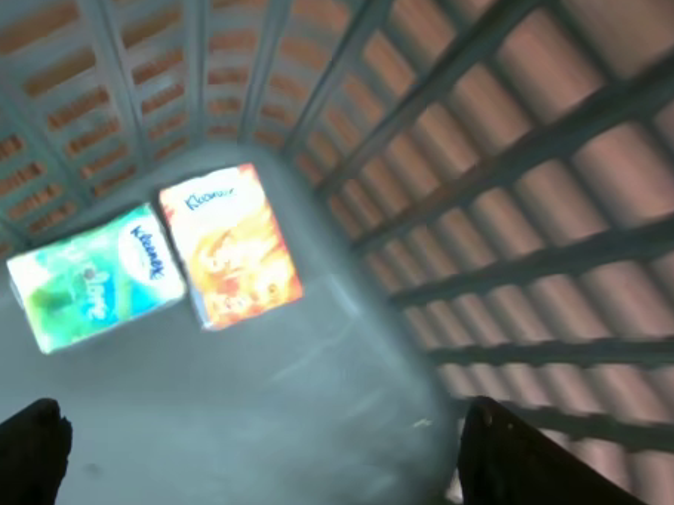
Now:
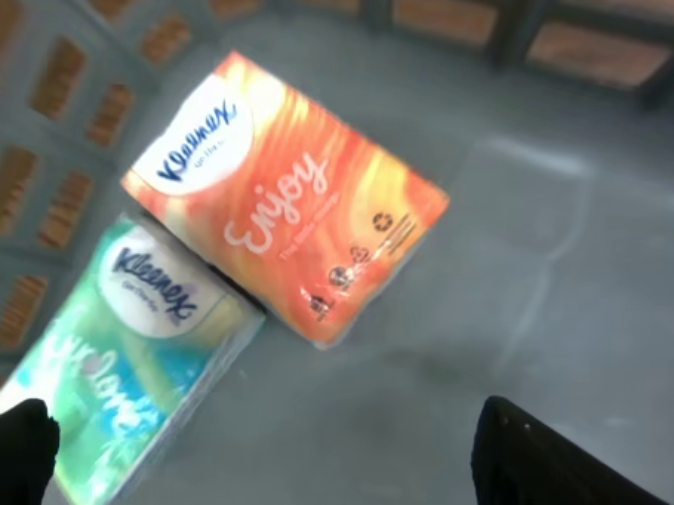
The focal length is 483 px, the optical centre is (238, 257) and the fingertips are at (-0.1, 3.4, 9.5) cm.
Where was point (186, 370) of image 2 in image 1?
[142, 304]
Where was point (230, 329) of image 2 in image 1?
[171, 296]
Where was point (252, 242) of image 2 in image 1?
[212, 263]
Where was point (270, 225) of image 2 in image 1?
[224, 260]
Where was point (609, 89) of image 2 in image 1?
[380, 290]
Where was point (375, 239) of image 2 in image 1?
[265, 294]
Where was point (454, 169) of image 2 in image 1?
[310, 280]
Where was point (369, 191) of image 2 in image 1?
[274, 271]
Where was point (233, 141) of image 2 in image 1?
[228, 209]
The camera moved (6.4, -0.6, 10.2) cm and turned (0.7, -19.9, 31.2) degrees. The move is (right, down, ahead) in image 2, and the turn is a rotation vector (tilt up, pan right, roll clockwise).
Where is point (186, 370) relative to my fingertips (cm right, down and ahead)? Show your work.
Same point in image 1: (142, 304)
Lens distortion: small
Corrected for the turn = (142, 304) rotated by (-0.7, 19.9, -31.2) degrees = (343, 308)
Shift in x = 343 − 186 = 157 px
Pixels from centre = 343 − 238 = 105 px
Depth = (focal length × move right − pixels from centre × move ahead) / shift = (483 × 6.4 − 105 × 10.2) / 157 = (3091.2 − 1071) / 157 = 2020.2 / 157 = 12.9 cm
Right of the camera = (x − centre x) × depth / focal length = (186 − 238) × 12.9 / 483 = -1.4 cm
Down from the camera = (y − centre y) × depth / focal length = (370 − 257) × 12.9 / 483 = 3.0 cm
Offset = (right, down, depth) − fingertips = (-1.4, 3.0, 12.9) − (-0.1, 3.4, 9.5) = (-1.3, -0.4, 3.4) cm
Between the fingers? no
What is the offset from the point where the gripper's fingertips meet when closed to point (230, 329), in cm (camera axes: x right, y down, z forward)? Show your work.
Same point in image 1: (171, 296)
Lens distortion: small
Corrected for the turn = (171, 296) rotated by (-0.7, 19.9, -31.2) degrees = (365, 287)
Shift in x = 365 − 230 = 135 px
Pixels from centre = 365 − 238 = 127 px
Depth = (focal length × move right − pixels from centre × move ahead) / shift = (483 × 6.4 − 127 × 10.2) / 135 = (3091.2 − 1295.4) / 135 = 1795.8 / 135 = 13.3 cm
Right of the camera = (x − centre x) × depth / focal length = (230 − 238) × 13.3 / 483 = -0.2 cm
Down from the camera = (y − centre y) × depth / focal length = (329 − 257) × 13.3 / 483 = 2.0 cm
Offset = (right, down, depth) − fingertips = (-0.2, 2.0, 13.3) − (-0.1, 3.4, 9.5) = (-0.1, -1.4, 3.8) cm
Between the fingers? no
